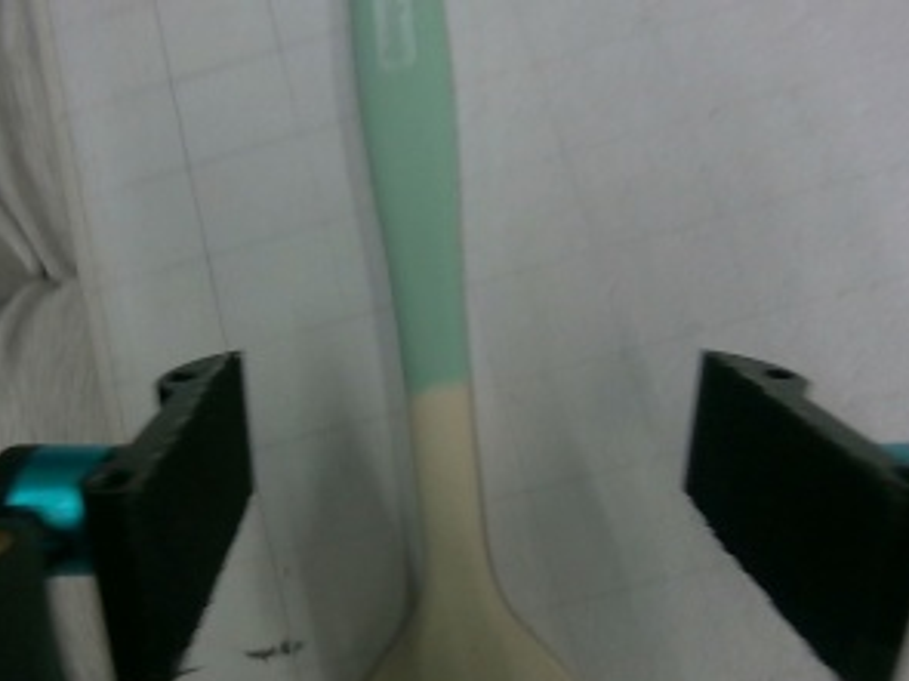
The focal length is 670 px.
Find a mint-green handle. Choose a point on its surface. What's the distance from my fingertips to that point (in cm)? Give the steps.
Where the fingertips would meet: pixel (452, 408), depth ≈ 11.2 cm
Mint-green handle: pixel (399, 41), depth ≈ 13.5 cm
Forward = object depth − fingertip depth = 13.5 − 11.2 = 2.3 cm
Right of the fingertips ≈ -0.9 cm
Down from the fingertips ≈ -7.3 cm
Straight-line distance = √(forward² + right² + down²) = √(2.3² + (-0.9)² + (-7.3)²) = 7.7 cm
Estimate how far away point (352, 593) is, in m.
0.121
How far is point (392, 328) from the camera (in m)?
0.127
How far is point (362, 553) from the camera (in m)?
0.122
